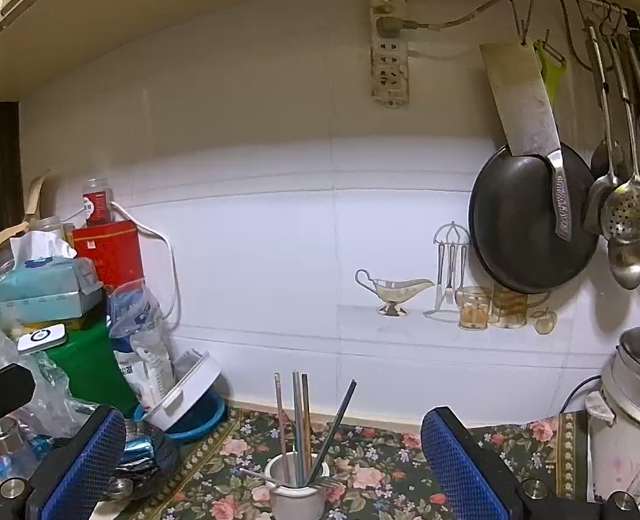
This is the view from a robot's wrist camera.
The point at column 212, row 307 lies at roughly 28.2 in from the camera.
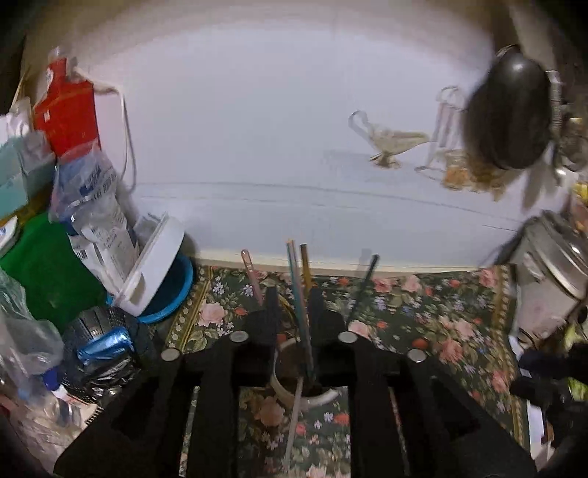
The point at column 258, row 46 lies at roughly 8.8 in from the camera.
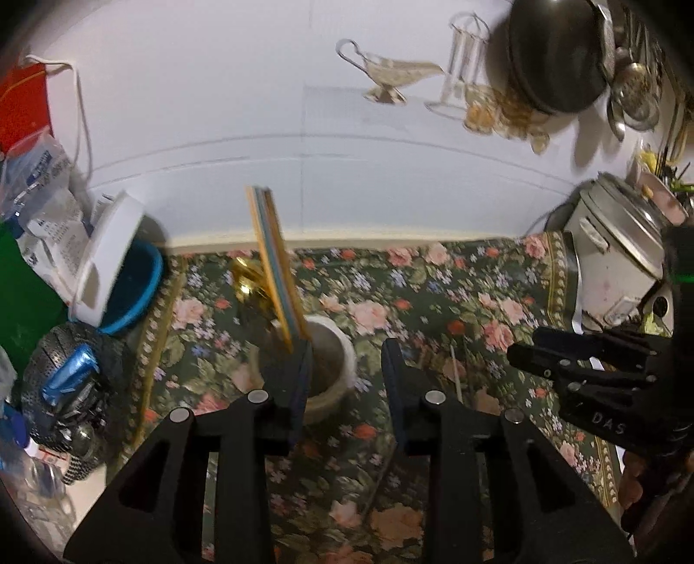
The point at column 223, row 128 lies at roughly 10.6 in from the camera.
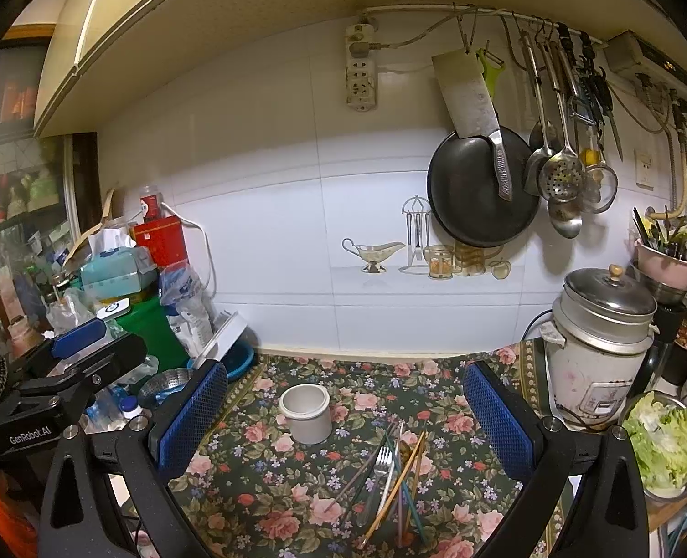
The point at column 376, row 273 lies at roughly 24.4 in from the camera.
